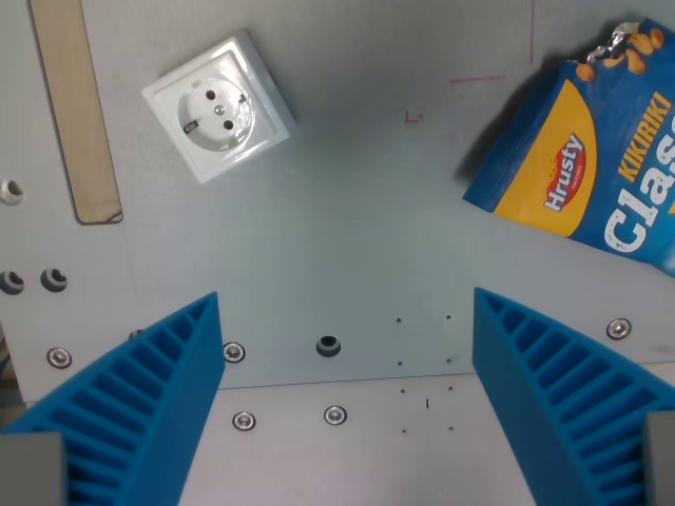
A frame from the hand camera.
The 3D distance between the snack bag at (591, 169) and the socket at (218, 108) comes to 227 millimeters.
The 3D distance between the surface at (59, 88) and the surface at (364, 324) comes to 258 millimeters.
The 3D distance between the surface at (148, 280) and the surface at (514, 84) comes to 281 millimeters.
The 3D distance between the surface at (370, 230) and the surface at (305, 411) comes to 162 millimeters.
